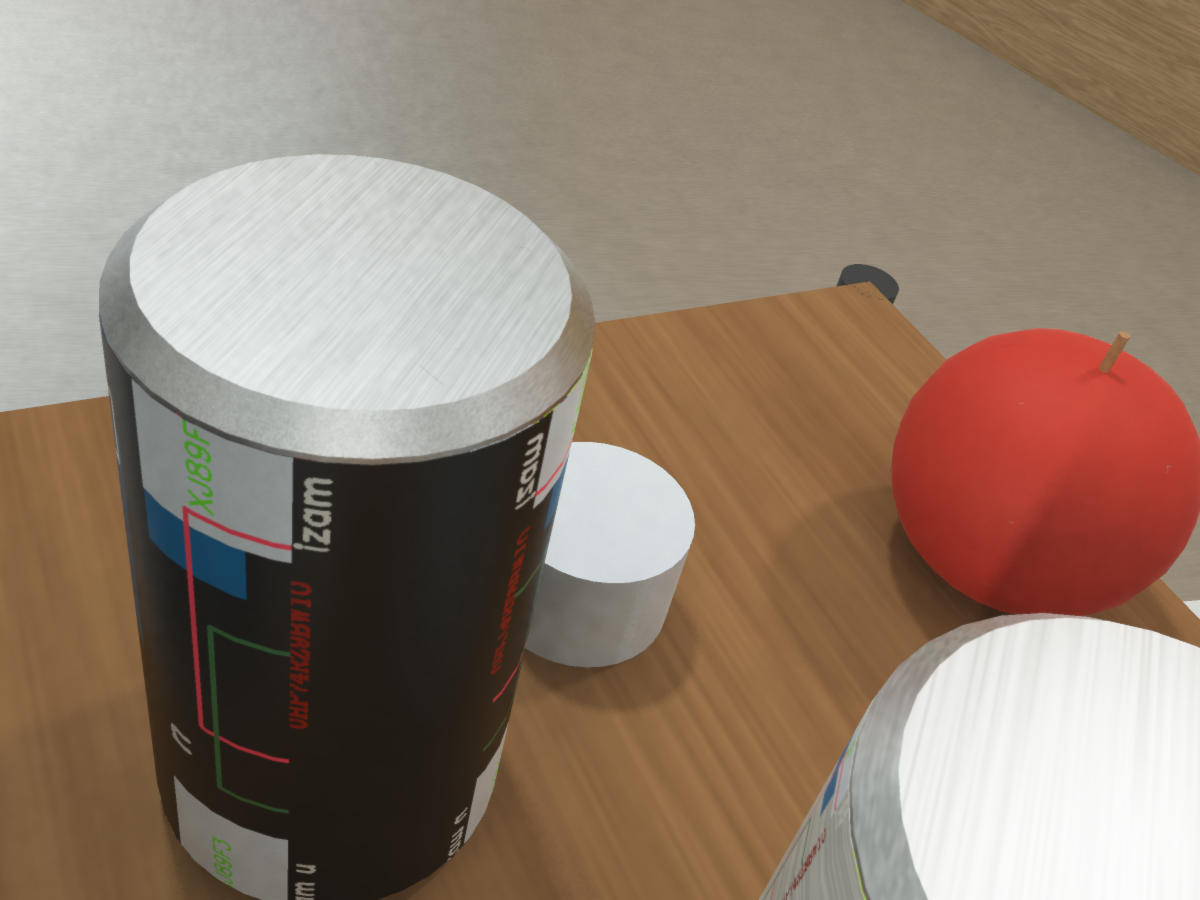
[INFO] the cap seen at (610, 558) distance from lens: 10.1 inches
[INFO] the can seen at (336, 505) z-depth: 5.7 inches
[INFO] line length the cap seen at (610, 558) to the can seen at (336, 505): 4.6 inches
[INFO] camera range to pixel (891, 182): 105.5 inches
